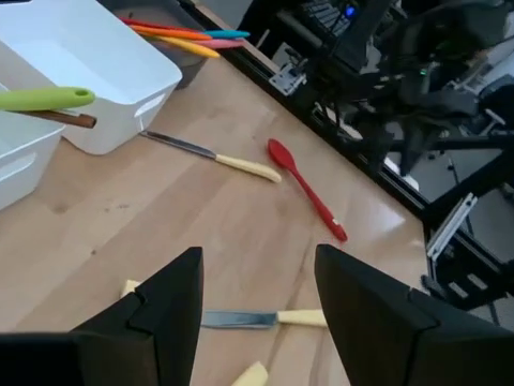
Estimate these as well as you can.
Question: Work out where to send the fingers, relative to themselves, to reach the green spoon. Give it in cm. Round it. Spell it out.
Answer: fourteen centimetres to the left; four centimetres up; sixteen centimetres forward

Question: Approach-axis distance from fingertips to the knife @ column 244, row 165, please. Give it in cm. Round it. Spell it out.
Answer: thirty-eight centimetres

